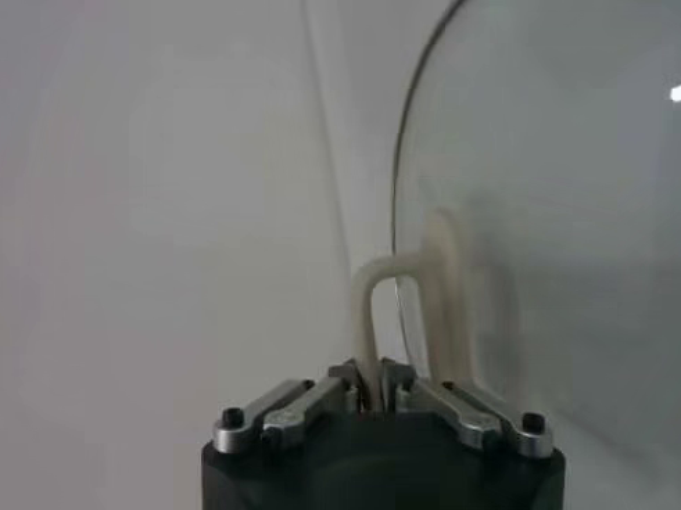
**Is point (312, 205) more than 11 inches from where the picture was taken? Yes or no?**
yes

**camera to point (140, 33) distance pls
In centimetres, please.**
about 50.1 centimetres

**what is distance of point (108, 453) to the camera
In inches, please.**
about 20.1 inches

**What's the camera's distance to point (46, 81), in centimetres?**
about 49.0 centimetres

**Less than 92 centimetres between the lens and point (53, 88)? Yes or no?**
yes

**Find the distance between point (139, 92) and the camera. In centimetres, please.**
about 50.3 centimetres

